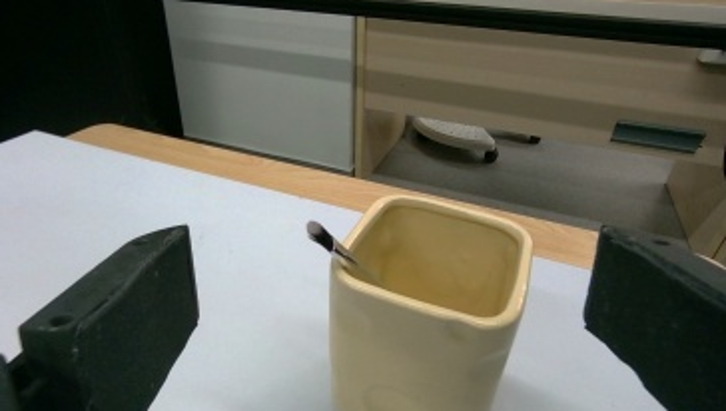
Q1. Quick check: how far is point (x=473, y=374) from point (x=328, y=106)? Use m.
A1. approximately 1.45 m

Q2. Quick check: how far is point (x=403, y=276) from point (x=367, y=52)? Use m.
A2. approximately 1.28 m

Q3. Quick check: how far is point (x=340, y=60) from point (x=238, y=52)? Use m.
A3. approximately 0.41 m

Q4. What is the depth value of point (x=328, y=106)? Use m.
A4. approximately 1.55 m

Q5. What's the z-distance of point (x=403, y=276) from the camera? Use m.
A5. approximately 0.26 m

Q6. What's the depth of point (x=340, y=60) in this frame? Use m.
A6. approximately 1.45 m

